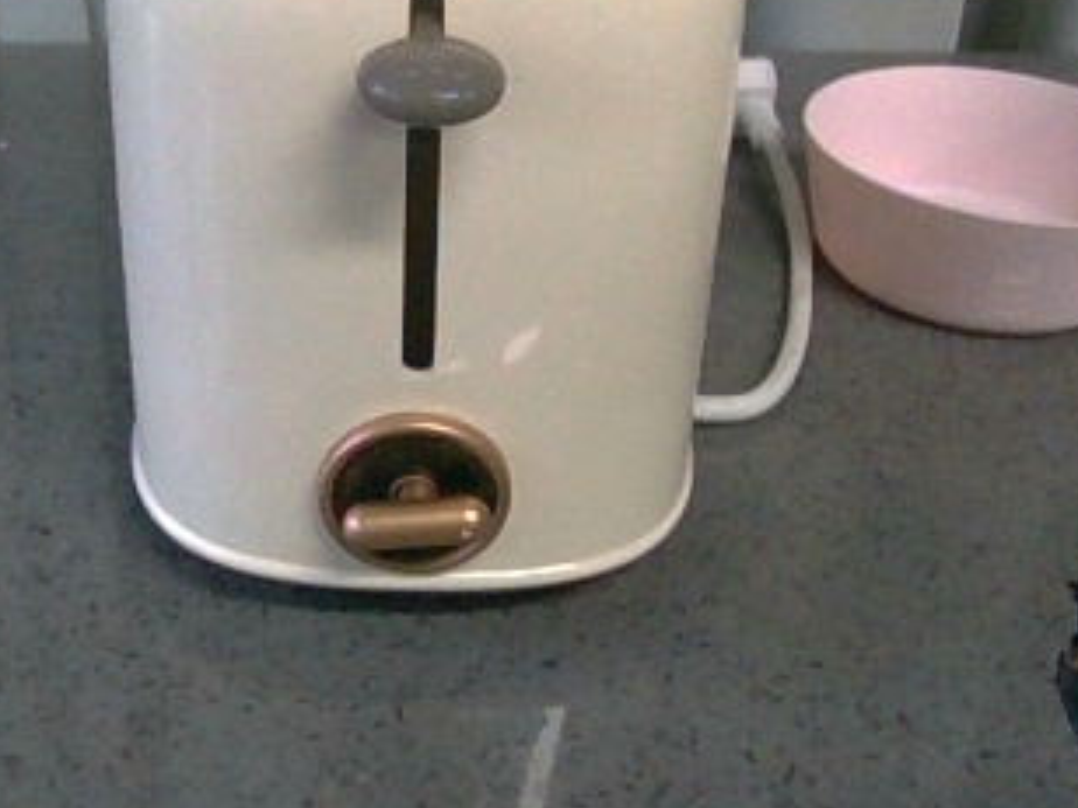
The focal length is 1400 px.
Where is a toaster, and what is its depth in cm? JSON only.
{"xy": [421, 64], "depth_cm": 22.4}
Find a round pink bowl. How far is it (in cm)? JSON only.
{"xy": [1051, 159], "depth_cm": 46.7}
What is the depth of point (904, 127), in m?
0.481
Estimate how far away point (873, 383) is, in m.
0.394
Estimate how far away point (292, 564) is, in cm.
29.7
